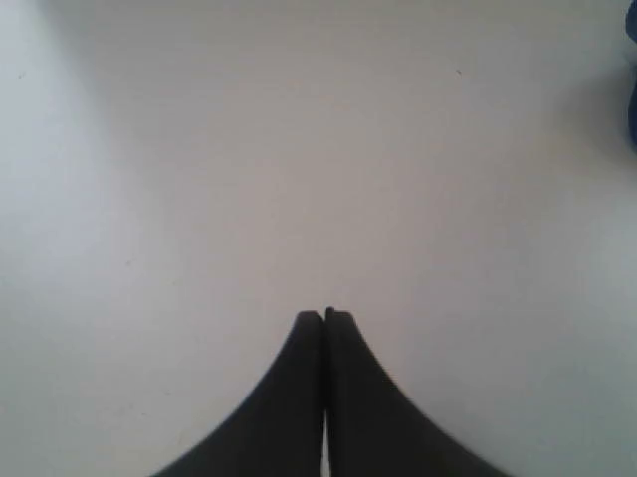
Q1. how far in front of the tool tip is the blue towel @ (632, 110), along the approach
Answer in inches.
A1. It's 9.4 in.

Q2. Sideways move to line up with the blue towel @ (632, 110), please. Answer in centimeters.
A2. For the blue towel @ (632, 110): 21.2 cm right.

